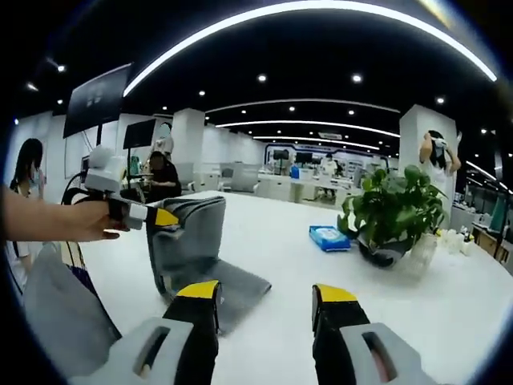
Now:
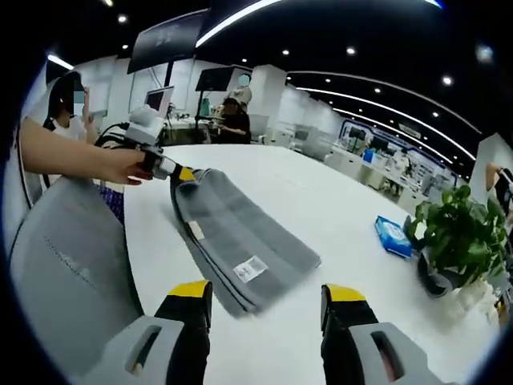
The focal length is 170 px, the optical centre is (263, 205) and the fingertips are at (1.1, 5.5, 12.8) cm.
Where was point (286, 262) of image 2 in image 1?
[240, 291]
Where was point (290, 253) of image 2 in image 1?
[243, 284]
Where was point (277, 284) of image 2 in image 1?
[234, 311]
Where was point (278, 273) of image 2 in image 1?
[232, 303]
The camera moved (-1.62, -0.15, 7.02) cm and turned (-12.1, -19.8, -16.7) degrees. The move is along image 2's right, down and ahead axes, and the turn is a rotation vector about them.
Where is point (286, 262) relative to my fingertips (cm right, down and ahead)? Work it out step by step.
Match in image 1: (240, 291)
Lens distortion: too large to triangulate
Estimated depth: about 27.6 cm
Right of the camera: about 3.8 cm
Down from the camera: about 9.5 cm
From the fingertips = (right, down, depth) - fingertips = (3.8, 9.5, 27.6) - (1.1, 5.5, 12.8) = (2.7, 4.0, 14.8) cm
Is that point where the fingertips would close? no
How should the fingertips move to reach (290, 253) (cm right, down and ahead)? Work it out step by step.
Match in image 1: (243, 284)
Lens distortion: too large to triangulate
Estimated depth: about 29.4 cm
Right of the camera: about 4.8 cm
Down from the camera: about 8.5 cm
From the fingertips = (right, down, depth) - fingertips = (4.8, 8.5, 29.4) - (1.1, 5.5, 12.8) = (3.7, 3.0, 16.6) cm
Is that point where the fingertips would close? no
